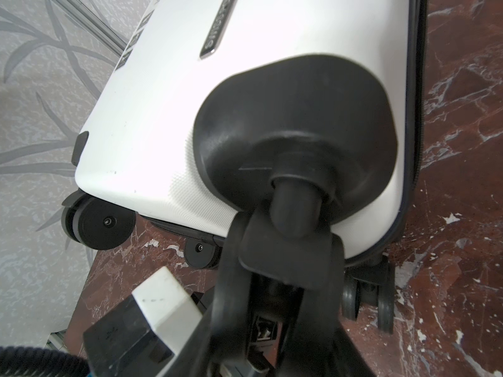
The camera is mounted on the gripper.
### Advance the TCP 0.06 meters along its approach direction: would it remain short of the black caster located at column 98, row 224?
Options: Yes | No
Yes

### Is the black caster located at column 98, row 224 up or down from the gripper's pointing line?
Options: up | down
down

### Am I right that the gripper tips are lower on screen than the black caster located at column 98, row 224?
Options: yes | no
yes

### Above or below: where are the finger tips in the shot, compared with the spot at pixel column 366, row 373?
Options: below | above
above

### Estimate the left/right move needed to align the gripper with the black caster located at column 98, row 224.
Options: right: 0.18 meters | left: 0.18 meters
left: 0.18 meters

